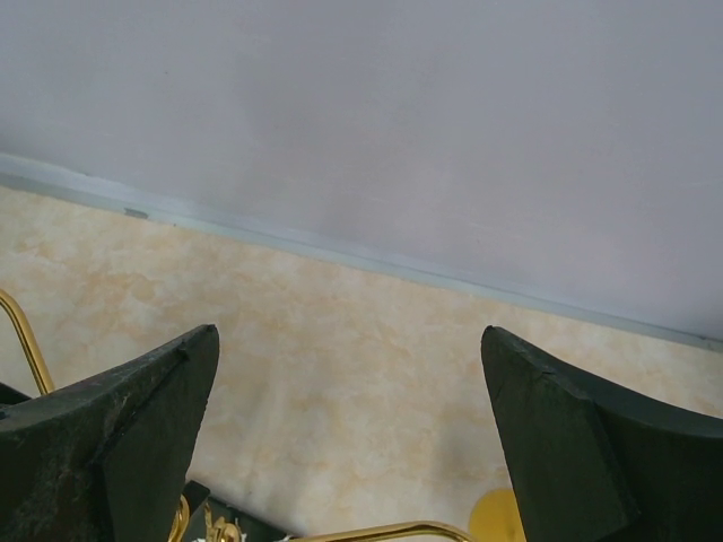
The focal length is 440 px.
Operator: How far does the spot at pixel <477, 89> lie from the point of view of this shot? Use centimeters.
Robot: 29.6 cm
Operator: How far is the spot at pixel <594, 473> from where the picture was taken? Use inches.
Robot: 3.2 in
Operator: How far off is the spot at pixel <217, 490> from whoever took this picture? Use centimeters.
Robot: 39.4 cm
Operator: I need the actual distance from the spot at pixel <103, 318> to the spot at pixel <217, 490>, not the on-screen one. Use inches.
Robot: 8.2 in
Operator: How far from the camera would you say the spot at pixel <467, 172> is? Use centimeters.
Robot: 36.9 cm
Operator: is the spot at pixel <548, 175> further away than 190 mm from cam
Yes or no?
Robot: Yes
